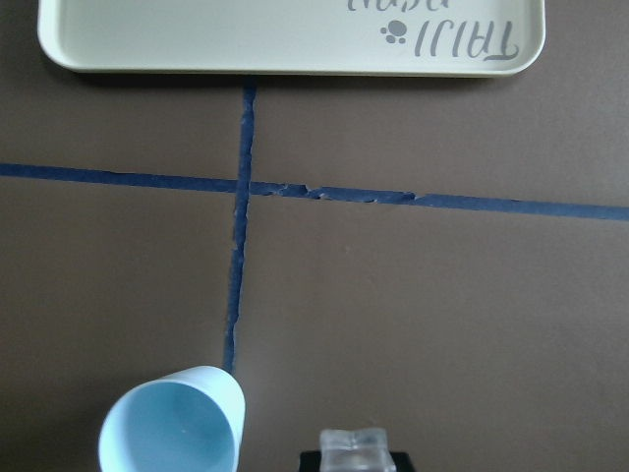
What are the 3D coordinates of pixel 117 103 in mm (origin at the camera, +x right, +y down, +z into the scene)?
(-152, -100, 348)

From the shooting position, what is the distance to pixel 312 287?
1.107 feet

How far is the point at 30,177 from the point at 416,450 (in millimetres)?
353

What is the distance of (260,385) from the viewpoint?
1.094 feet

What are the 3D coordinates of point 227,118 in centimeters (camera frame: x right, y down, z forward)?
(-6.7, -8.9, 34.6)

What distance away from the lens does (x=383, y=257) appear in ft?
1.109

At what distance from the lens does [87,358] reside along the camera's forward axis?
33.7 centimetres

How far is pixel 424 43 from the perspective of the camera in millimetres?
346

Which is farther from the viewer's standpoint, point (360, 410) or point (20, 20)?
point (20, 20)

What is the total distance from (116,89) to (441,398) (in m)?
0.337

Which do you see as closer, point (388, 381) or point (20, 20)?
point (388, 381)

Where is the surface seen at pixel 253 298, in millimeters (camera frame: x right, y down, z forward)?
(-47, 47, 338)

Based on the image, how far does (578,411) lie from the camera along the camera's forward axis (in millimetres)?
329

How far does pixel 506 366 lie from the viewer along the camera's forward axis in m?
0.332

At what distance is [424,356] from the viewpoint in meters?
0.333

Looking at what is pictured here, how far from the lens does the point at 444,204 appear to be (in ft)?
1.115

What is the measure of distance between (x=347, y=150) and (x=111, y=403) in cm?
25.7

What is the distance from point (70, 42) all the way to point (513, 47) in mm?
340

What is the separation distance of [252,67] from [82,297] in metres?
0.215

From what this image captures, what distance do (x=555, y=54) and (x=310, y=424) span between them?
1.096 ft
